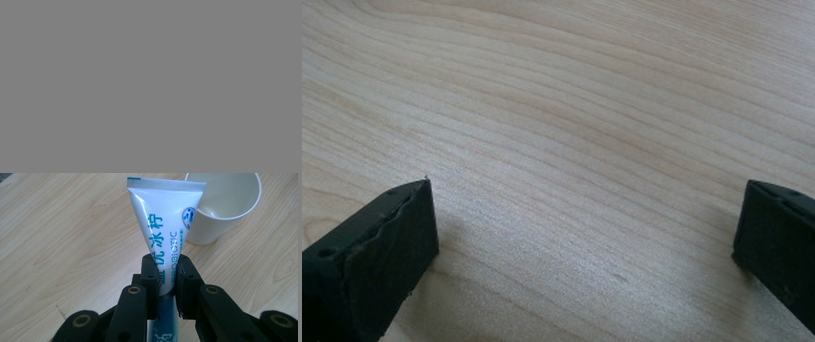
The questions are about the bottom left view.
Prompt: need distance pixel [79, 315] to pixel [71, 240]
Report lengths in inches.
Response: 9.0 in

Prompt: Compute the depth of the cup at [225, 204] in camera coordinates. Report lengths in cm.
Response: 21.1 cm

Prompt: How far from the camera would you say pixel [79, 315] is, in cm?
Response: 5.9 cm

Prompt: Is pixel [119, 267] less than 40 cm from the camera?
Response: yes

